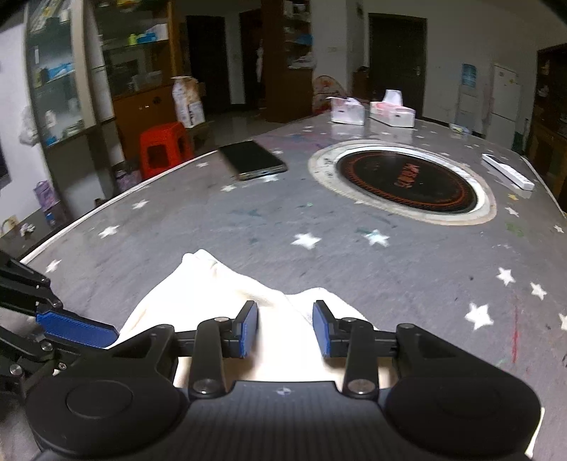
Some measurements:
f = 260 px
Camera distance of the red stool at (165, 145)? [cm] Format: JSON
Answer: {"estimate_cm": 167}
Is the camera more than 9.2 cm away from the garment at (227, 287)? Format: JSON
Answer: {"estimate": true}
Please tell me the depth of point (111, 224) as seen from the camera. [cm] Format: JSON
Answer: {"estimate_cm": 29}
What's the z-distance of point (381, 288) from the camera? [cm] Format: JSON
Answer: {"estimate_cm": 19}
